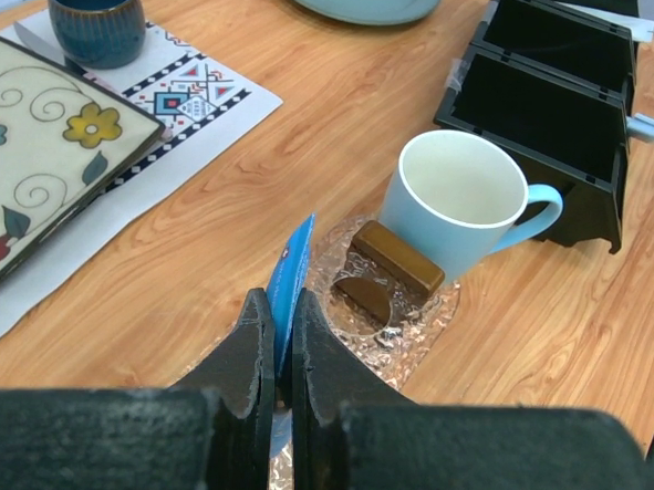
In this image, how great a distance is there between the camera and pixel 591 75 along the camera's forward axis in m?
0.539

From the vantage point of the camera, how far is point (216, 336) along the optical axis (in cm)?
33.2

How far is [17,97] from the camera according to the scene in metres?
0.401

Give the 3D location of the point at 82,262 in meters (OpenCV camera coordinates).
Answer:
(-0.181, 0.013, 0.339)

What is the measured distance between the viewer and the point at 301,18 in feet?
1.847

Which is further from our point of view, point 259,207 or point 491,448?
point 259,207

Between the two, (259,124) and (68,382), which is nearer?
(68,382)

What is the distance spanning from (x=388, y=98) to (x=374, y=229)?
0.252 meters

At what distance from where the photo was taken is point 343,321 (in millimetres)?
281

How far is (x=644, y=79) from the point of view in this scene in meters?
0.611

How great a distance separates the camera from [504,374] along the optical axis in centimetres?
35.7

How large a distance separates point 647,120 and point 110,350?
0.499 m

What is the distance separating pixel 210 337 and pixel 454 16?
521 mm

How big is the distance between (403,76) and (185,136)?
0.827ft

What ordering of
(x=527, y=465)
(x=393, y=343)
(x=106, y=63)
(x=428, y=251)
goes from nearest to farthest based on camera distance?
(x=527, y=465) → (x=393, y=343) → (x=428, y=251) → (x=106, y=63)

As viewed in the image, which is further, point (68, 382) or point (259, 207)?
point (259, 207)

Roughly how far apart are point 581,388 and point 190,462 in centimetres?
39.4

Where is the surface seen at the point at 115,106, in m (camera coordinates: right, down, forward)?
(-0.186, -0.121, 0.405)

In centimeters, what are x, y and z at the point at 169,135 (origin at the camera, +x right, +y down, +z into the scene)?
(-14.2, -9.9, 42.0)

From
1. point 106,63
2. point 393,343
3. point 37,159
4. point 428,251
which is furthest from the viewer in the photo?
point 106,63

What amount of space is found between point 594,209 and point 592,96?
114 millimetres

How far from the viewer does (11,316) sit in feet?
1.005

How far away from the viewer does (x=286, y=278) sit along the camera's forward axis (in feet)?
0.423
